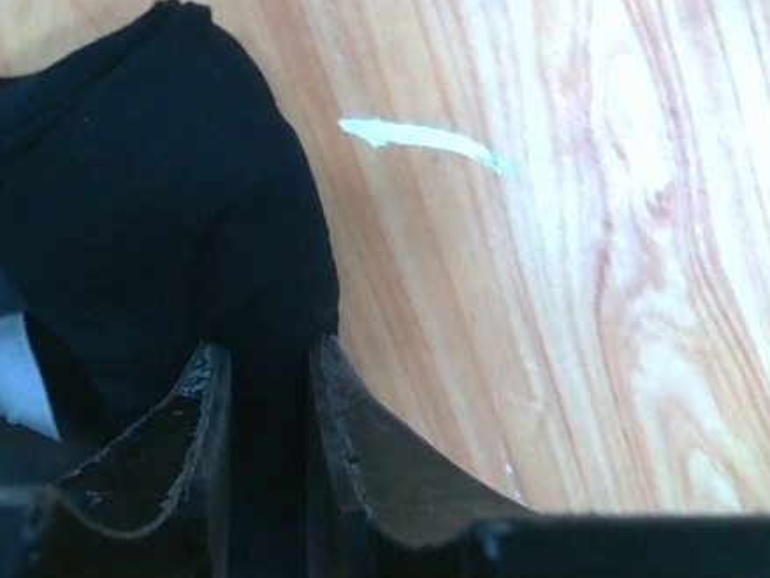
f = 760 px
Q1. Should the jaws be shifted right to match up with the black cloth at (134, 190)?
A) No
B) Yes
A1. A)

Q2. Tell me how much farther the gripper must advance to line up with the black cloth. Answer in inches.
A2. 0.6 in

